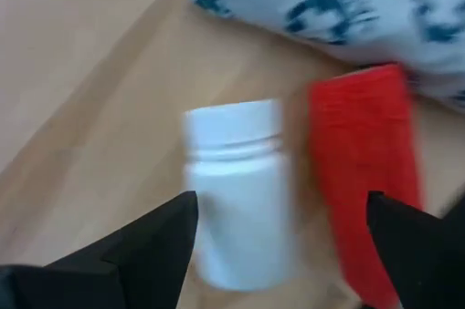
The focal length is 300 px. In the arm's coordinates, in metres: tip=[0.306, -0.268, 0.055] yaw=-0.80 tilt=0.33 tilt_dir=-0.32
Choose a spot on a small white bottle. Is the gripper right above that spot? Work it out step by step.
Small white bottle: at (235, 205)
Spot straight below the gripper: (268, 190)
Offset right in the picture ≈ -0.014 m
Offset up in the picture ≈ -0.006 m
Picture right, in the arm's axes = (cos(yaw), sin(yaw)) = (cos(-0.80), sin(-0.80)) = (0.697, -0.717)
Picture up, in the arm's axes = (-sin(yaw), cos(yaw)) = (0.717, 0.697)
Move = offset right × picture right + offset up × picture up = -0.014 × (0.697, -0.717) + (-0.006) × (0.717, 0.697) = (-0.014, 0.006) m
Target = tip + move = (0.306, -0.268) + (-0.014, 0.006) = (0.292, -0.262) m
Length of the move = √((-0.014)² + 0.006²) = 0.015 m
Lined up (within 0.02 m)? 0.015 < 0.02, so yes
